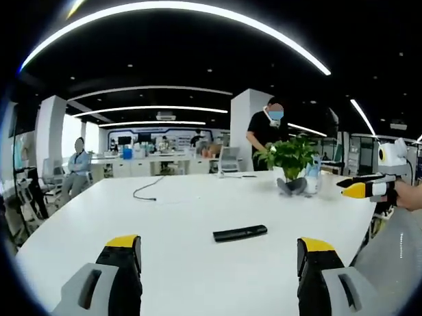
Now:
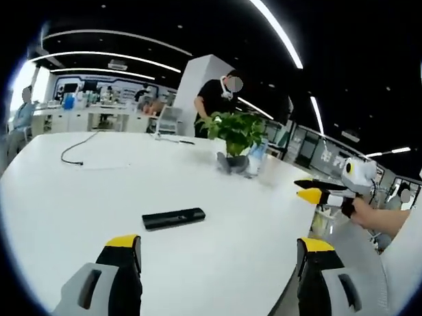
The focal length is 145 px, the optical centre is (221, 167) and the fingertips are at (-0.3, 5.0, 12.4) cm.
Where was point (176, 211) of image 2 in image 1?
[242, 228]
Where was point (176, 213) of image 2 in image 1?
[242, 230]
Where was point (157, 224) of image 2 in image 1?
[225, 238]
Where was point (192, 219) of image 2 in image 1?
[256, 233]
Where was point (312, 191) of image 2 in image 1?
[355, 187]
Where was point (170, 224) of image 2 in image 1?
[237, 237]
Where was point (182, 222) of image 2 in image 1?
[248, 236]
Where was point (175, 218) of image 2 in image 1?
[241, 233]
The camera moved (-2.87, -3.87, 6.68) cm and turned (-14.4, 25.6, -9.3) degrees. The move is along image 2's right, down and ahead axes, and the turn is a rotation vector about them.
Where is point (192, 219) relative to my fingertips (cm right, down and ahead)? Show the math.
Same point in image 1: (256, 233)
Lens distortion: too large to triangulate
Depth by eye ≈ 31.4 cm
Right of the camera ≈ -6.7 cm
Down from the camera ≈ 11.8 cm
From the fingertips = (right, down, depth) − fingertips = (-6.7, 11.8, 31.4) − (-0.3, 5.0, 12.4) = (-6.4, 6.8, 19.0) cm
Between the fingers? no
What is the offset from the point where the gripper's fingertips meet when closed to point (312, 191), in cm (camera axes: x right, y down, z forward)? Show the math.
Same point in image 1: (355, 187)
Lens distortion: too large to triangulate
Depth by eye ≈ 25.8 cm
Right of the camera ≈ 18.8 cm
Down from the camera ≈ 5.0 cm
From the fingertips = (right, down, depth) − fingertips = (18.8, 5.0, 25.8) − (-0.3, 5.0, 12.4) = (19.1, 0.0, 13.4) cm
Between the fingers? no
